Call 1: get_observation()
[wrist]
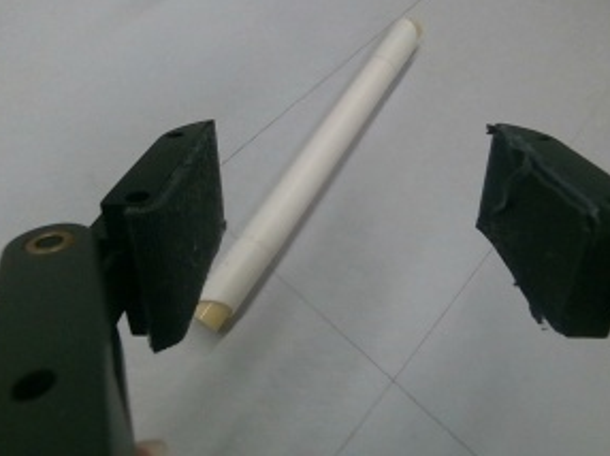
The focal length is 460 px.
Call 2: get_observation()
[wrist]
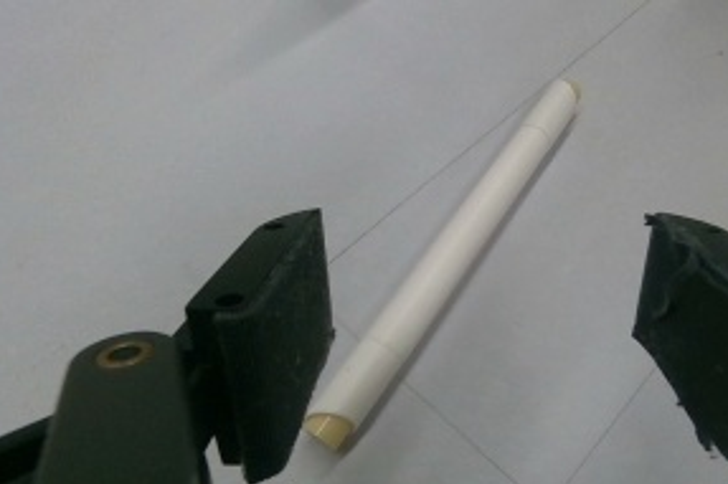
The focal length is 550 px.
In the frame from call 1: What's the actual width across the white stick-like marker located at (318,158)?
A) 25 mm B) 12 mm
B) 12 mm
